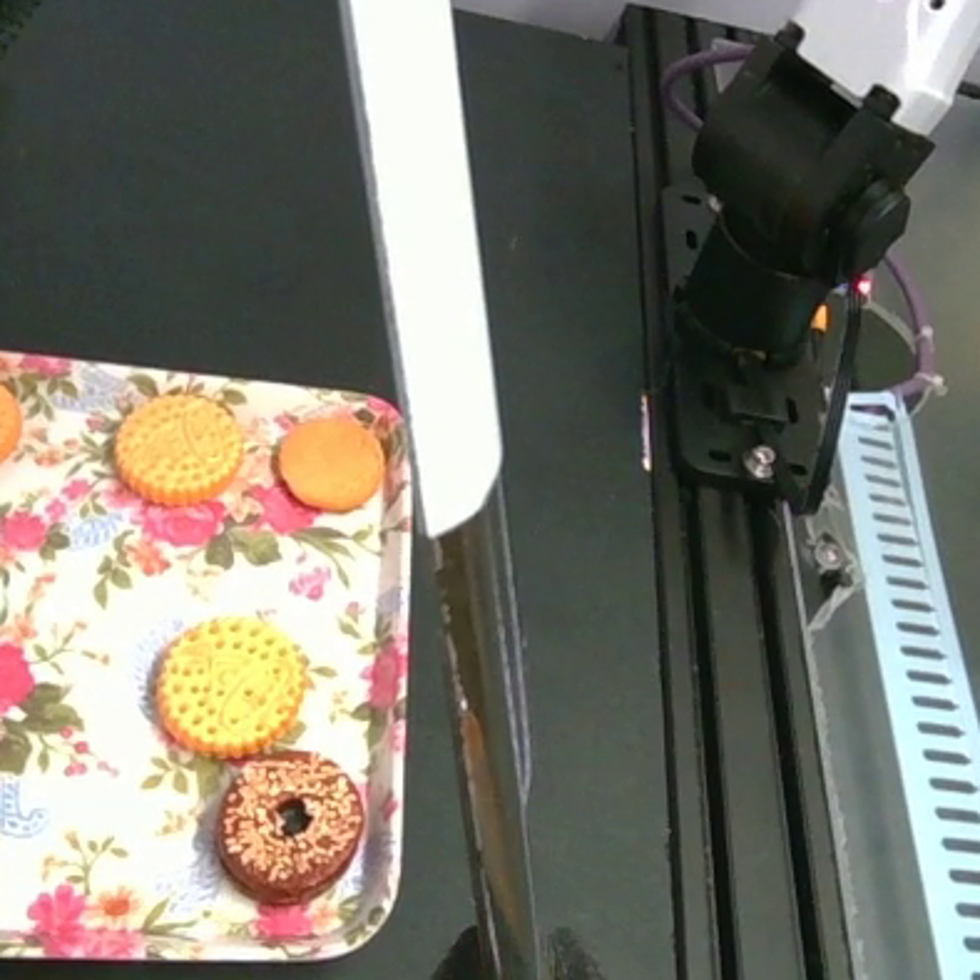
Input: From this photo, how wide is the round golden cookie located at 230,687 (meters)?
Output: 0.047
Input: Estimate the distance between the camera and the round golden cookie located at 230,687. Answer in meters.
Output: 0.350
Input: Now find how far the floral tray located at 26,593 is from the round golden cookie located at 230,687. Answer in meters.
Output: 0.081
